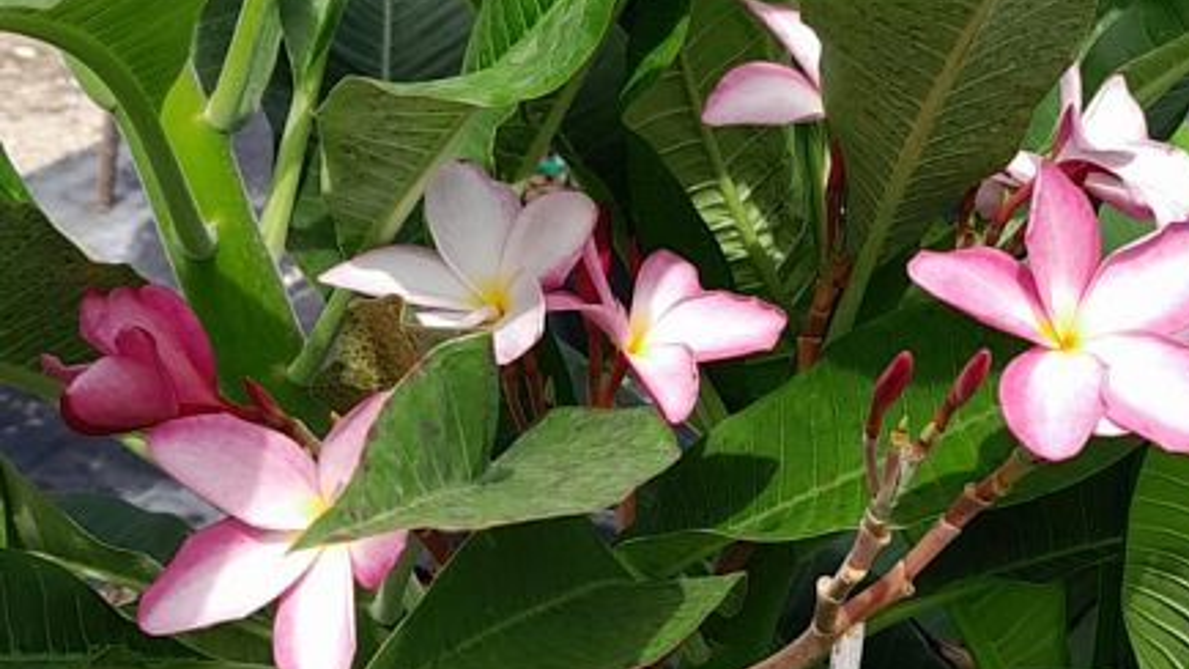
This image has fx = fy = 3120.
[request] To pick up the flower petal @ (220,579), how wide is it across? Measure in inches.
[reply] 0.9 inches.
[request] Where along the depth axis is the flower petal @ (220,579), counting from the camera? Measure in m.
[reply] 0.726 metres.
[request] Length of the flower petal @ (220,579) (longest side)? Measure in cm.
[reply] 3.9 centimetres.
